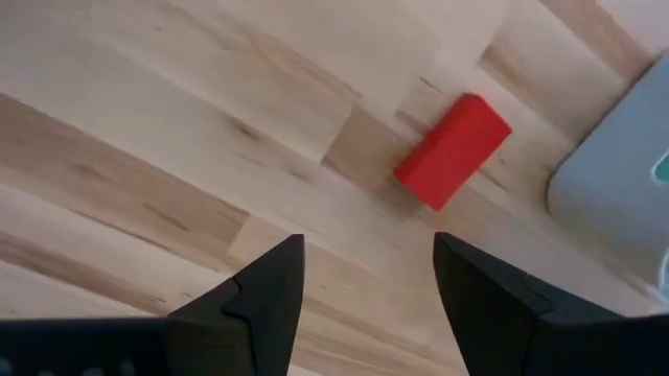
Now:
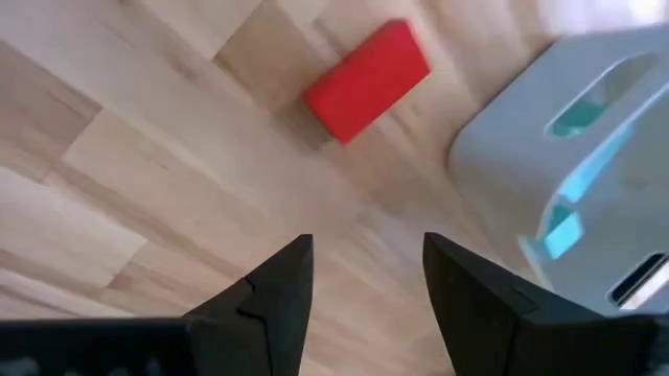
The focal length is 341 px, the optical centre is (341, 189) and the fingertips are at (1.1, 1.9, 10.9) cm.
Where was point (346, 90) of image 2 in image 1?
[432, 165]
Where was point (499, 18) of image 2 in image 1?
[580, 59]
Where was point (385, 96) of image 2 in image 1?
[469, 161]
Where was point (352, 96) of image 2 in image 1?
[439, 169]
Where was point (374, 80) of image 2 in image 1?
[457, 152]
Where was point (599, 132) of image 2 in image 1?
out of view
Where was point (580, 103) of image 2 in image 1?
out of view
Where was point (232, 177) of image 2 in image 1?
[346, 248]
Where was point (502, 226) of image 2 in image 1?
[621, 258]
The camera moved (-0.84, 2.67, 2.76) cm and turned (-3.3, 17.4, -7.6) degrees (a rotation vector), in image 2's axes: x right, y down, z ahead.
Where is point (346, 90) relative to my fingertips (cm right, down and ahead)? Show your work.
In image 1: (432, 165)
Lens distortion: small
Corrected for the turn = (432, 165) rotated by (3.3, -17.4, 7.6) degrees = (330, 151)
Shift in y = 151 − 90 = 61 px
Pixels from centre = 151 − 189 = -38 px
Depth = (focal length × move down − pixels from centre × move ahead) ÷ shift = (341 × 2.67 − (-38) × 2.76) ÷ 61 = (910.47 − (-104.88)) ÷ 61 = 1015.35 ÷ 61 = 16.6 cm
Right of the camera = (x − centre x) × depth ÷ focal length = (346 − 341) × 16.6 ÷ 341 = 0.2 cm
Down from the camera = (y − centre y) × depth ÷ focal length = (90 − 189) × 16.6 ÷ 341 = -4.8 cm
Offset = (right, down, depth) − fingertips = (0.2, -4.8, 16.6) − (1.1, 1.9, 10.9) = (-0.9, -6.7, 5.7) cm
Would closing now pinch that exact spot? no
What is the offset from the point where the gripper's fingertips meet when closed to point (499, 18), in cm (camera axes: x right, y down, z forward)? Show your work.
In image 1: (580, 59)
Lens distortion: small
Corrected for the turn = (580, 59) rotated by (3.3, -17.4, 7.6) degrees = (466, 80)
Shift in y = 80 − 18 = 62 px
Pixels from centre = 80 − 189 = -109 px
Depth = (focal length × move down − pixels from centre × move ahead) ÷ shift = (341 × 2.67 − (-109) × 2.76) ÷ 62 = (910.47 − (-300.84)) ÷ 62 = 1211.31 ÷ 62 = 19.5 cm
Right of the camera = (x − centre x) × depth ÷ focal length = (499 − 341) × 19.5 ÷ 341 = 9.0 cm
Down from the camera = (y − centre y) × depth ÷ focal length = (18 − 189) × 19.5 ÷ 341 = -9.8 cm
Offset = (right, down, depth) − fingertips = (9.0, -9.8, 19.5) − (1.1, 1.9, 10.9) = (7.9, -11.7, 8.6) cm
Would closing now pinch that exact spot? no
